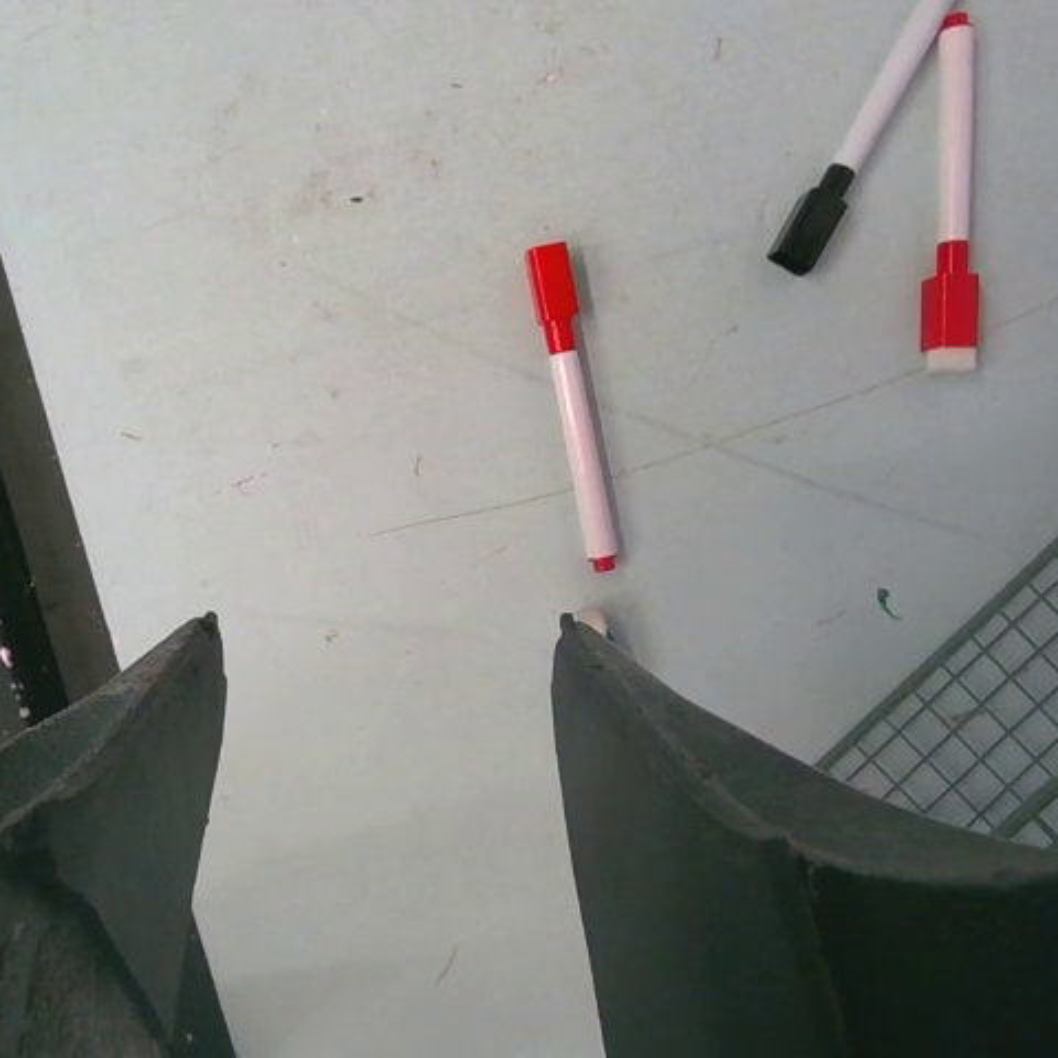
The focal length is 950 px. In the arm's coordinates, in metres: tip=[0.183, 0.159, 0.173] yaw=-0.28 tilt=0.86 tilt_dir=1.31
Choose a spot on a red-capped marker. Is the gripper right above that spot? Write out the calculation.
Red-capped marker: pixel (554, 276)
Where the gripper would land: (398, 565)
Error right in the image ≈ 0.049 m
Error up in the image ≈ 0.091 m
Image right, in the arm's axes = (cos(yaw), sin(yaw)) = (cos(-0.28), sin(-0.28)) = (0.961, -0.276)
Image up, in the arm's axes = (-sin(yaw), cos(yaw)) = (0.276, 0.961)
Move = error right * image right + error up * image up = 0.049 * (0.961, -0.276) + 0.091 * (0.276, 0.961) = (0.072, 0.074) m
Target = tip + move = (0.183, 0.159) + (0.072, 0.074) = (0.255, 0.233) m
Length of the move = sqrt(0.072^2 + 0.074^2) = 0.103 m
Lined up (within 0.02 m)? 0.103 >= 0.02, so no
